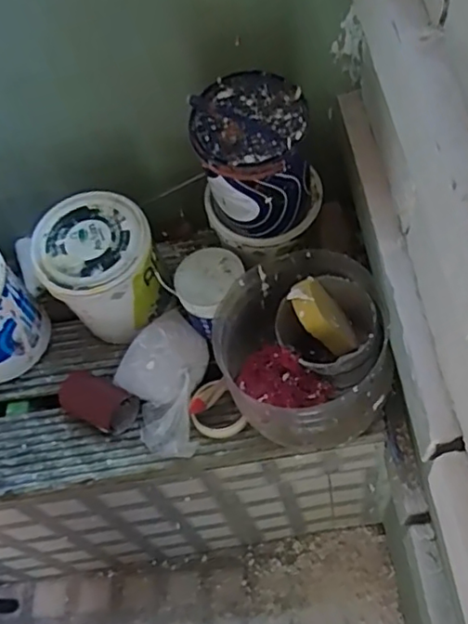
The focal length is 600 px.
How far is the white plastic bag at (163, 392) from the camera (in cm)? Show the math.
Endpoints: (177, 309), (155, 456)
True size ≈ 23.4 cm
Apparent size = √((177 − 155)² + (456 − 309)²) = 149 px
Depth = focal length × true size / apparent size = 600 × 23.4 / 149 = 94.2 cm
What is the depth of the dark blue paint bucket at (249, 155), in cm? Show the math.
Endpoints: (250, 70), (250, 239)
True size ≈ 23.7 cm
Apparent size = 239 − 70 = 169 px
Depth = focal length × true size / apparent size = 600 × 23.7 / 169 = 84.1 cm
